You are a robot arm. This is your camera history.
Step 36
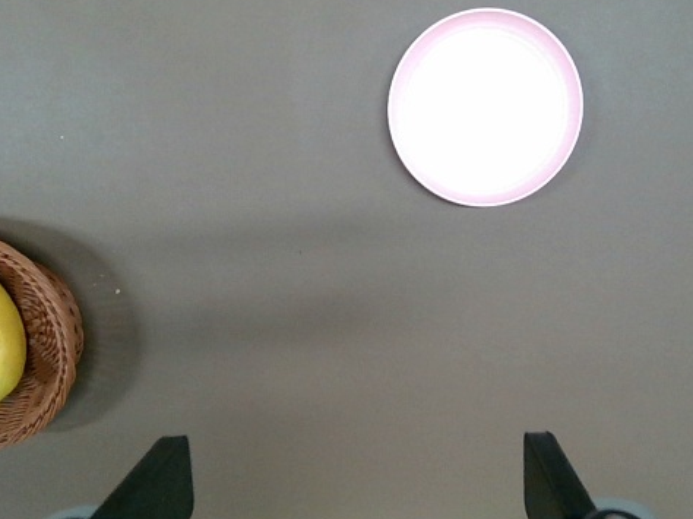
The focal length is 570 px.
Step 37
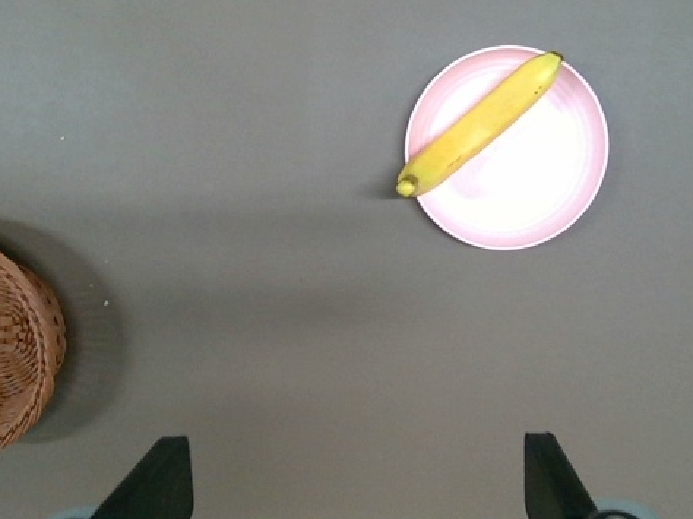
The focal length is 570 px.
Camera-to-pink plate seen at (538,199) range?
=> About 55.6 centimetres
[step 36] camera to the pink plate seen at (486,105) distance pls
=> About 57.1 centimetres
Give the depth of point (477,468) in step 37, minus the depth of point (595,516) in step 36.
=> 52.4 centimetres
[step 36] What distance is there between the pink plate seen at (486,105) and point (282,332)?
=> About 33.5 centimetres
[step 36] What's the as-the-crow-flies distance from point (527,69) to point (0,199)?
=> About 59.2 centimetres
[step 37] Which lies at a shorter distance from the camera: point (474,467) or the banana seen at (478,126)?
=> The banana seen at (478,126)
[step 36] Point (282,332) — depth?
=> About 65.7 centimetres
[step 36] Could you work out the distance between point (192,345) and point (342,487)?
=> About 24.6 centimetres
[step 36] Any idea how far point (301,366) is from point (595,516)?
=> About 57.1 centimetres
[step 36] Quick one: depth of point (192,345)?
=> About 67.2 centimetres
